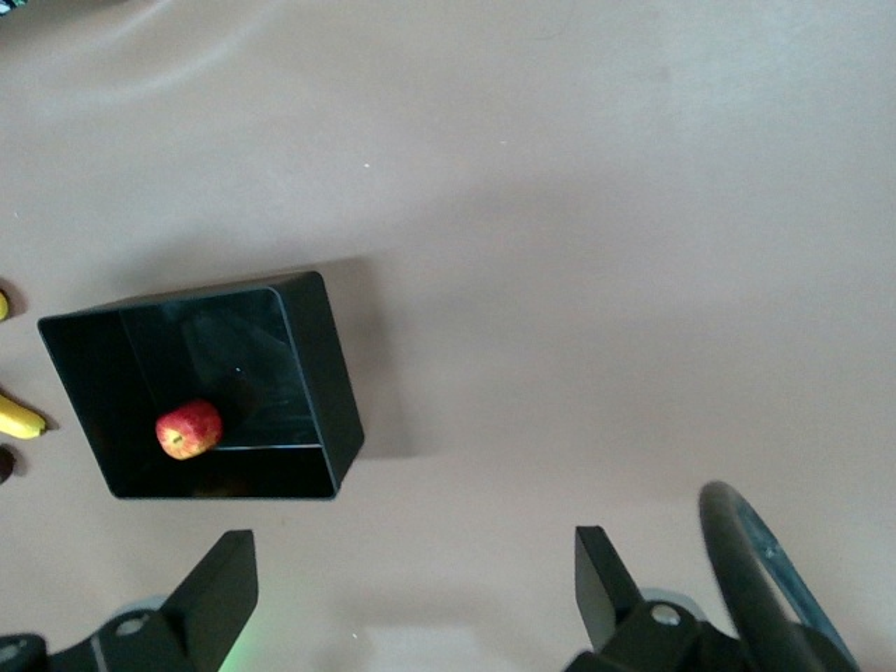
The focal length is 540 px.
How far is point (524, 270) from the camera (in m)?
0.551
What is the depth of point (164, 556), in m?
0.871
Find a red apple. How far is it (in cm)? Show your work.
Pixel: (191, 430)
Edge pixels: (179, 407), (201, 452)
Size in the image = √((201 − 179)² + (452 − 407)²) = 50 px
True size ≈ 6.4 cm
Depth = focal length × true size ÷ size in the image = 540 × 6.4 ÷ 50 = 69.1 cm
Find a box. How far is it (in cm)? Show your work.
Pixel: (254, 349)
Edge pixels: (82, 423), (348, 379)
Size in the image = √((348 − 82)² + (423 − 379)²) = 270 px
True size ≈ 33.3 cm
Depth = focal length × true size ÷ size in the image = 540 × 33.3 ÷ 270 = 66.6 cm
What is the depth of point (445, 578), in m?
0.724
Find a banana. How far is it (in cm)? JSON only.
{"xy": [20, 423], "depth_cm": 77.8}
